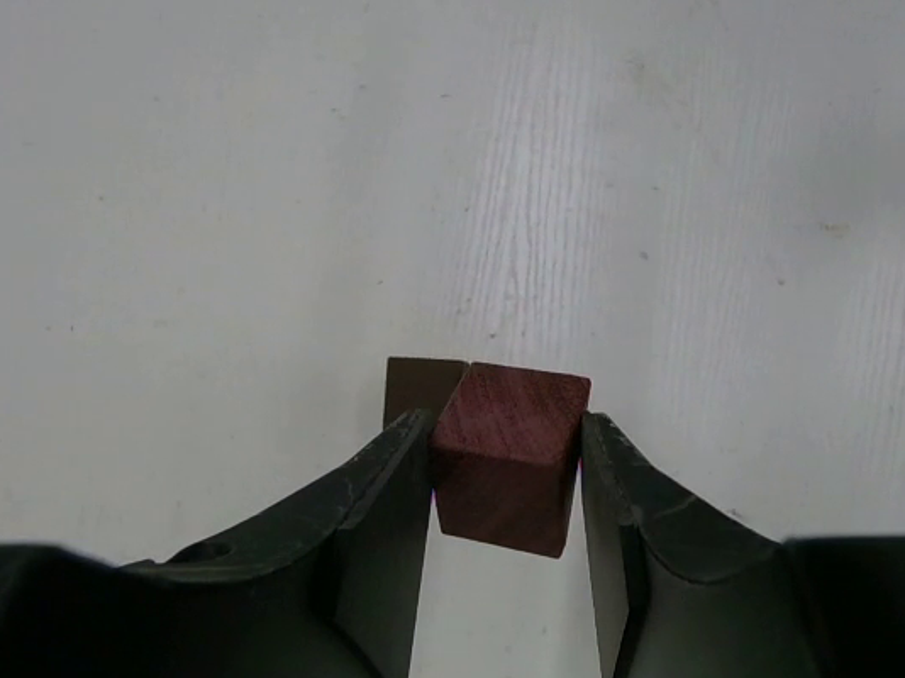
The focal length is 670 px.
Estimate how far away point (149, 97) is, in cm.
35.6
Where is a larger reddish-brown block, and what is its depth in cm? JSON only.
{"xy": [504, 439], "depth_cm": 13.7}
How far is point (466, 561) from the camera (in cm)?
31.8
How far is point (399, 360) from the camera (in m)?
0.25
